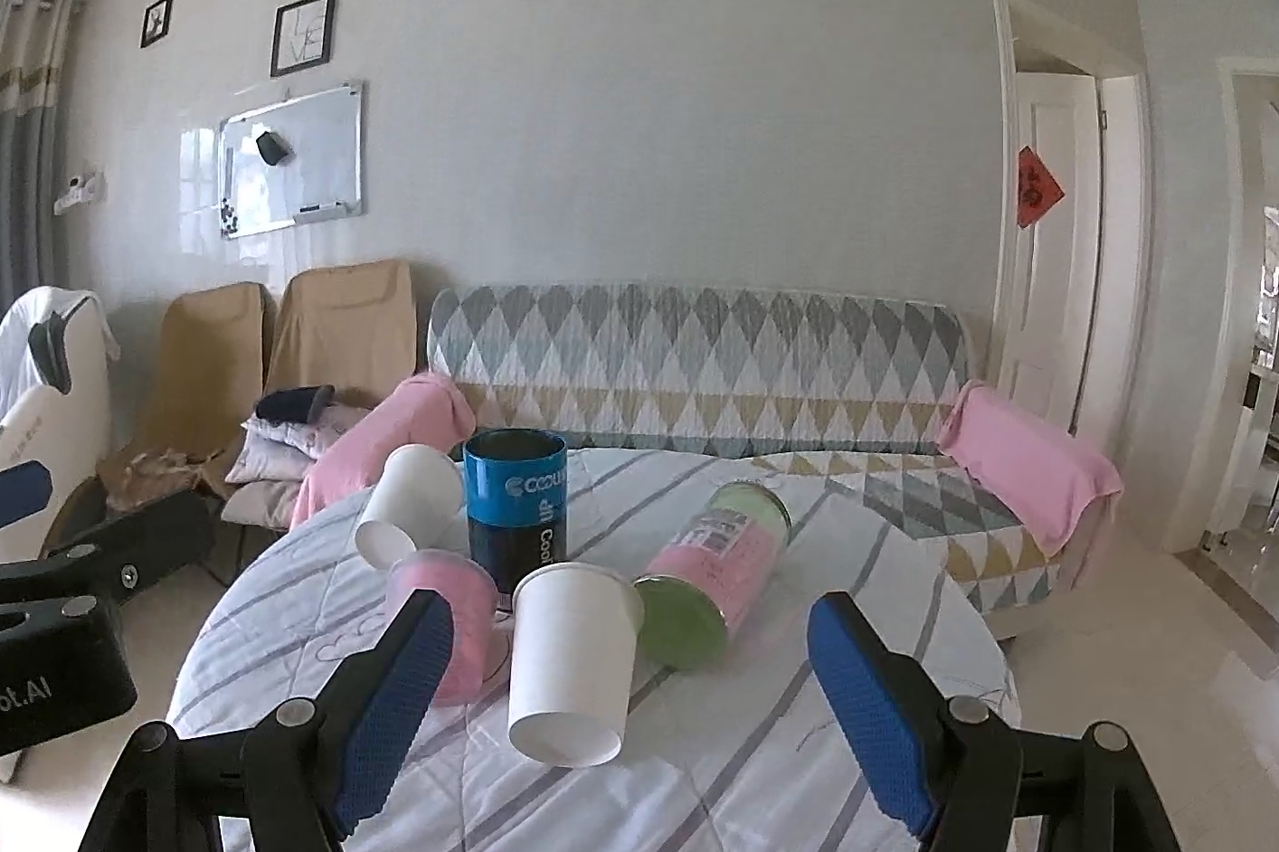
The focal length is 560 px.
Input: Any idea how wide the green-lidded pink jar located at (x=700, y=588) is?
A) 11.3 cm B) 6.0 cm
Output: B)
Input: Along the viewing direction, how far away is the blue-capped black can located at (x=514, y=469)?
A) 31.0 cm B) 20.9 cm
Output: A)
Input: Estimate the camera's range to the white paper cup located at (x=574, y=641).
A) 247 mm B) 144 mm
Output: A)
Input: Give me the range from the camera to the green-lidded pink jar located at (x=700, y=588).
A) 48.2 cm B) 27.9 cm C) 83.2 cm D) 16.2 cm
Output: B)
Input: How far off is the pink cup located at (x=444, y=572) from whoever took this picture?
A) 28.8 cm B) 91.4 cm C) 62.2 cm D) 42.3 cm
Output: A)
